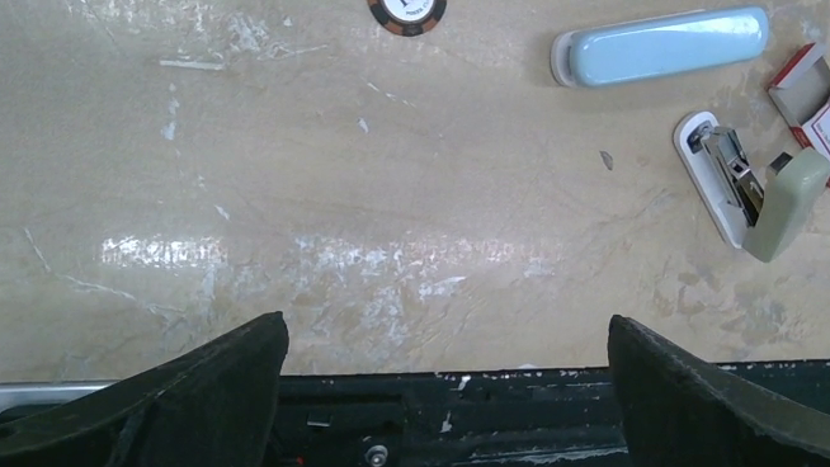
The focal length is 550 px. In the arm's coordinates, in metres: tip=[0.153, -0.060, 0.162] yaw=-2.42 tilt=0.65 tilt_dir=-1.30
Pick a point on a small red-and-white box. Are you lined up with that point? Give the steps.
Small red-and-white box: at (806, 92)
Going straight down, the gripper lands at: (366, 205)
Gap right in the picture ≈ 0.292 m
Gap up in the picture ≈ 0.061 m
Picture right, in the arm's axes = (cos(yaw), sin(yaw)) = (cos(-2.42), sin(-2.42)) = (-0.751, -0.661)
Picture up, in the arm's axes = (-sin(yaw), cos(yaw)) = (0.661, -0.751)
Move = gap right × picture right + gap up × picture up = 0.292 × (-0.751, -0.661) + 0.061 × (0.661, -0.751) = (-0.179, -0.239) m
New position = tip + move = (0.153, -0.060) + (-0.179, -0.239) = (-0.026, -0.299) m
Length of the move = √((-0.179)² + (-0.239)²) = 0.299 m
Lined up (within 0.02 m)? 0.299 ≥ 0.02, so no
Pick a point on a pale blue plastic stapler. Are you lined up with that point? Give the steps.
Pale blue plastic stapler: at (652, 47)
Going straight down, the gripper lands at: (366, 205)
Gap right in the picture ≈ 0.139 m
Gap up in the picture ≈ 0.083 m
Picture right, in the arm's axes = (cos(yaw), sin(yaw)) = (cos(-2.42), sin(-2.42)) = (-0.751, -0.661)
Picture up, in the arm's axes = (-sin(yaw), cos(yaw)) = (0.661, -0.751)
Move = gap right × picture right + gap up × picture up = 0.139 × (-0.751, -0.661) + 0.083 × (0.661, -0.751) = (-0.050, -0.154) m
New position = tip + move = (0.153, -0.060) + (-0.050, -0.154) = (0.103, -0.214) m
Length of the move = √((-0.050)² + (-0.154)²) = 0.162 m
Lined up (within 0.02 m)? 0.162 ≥ 0.02, so no
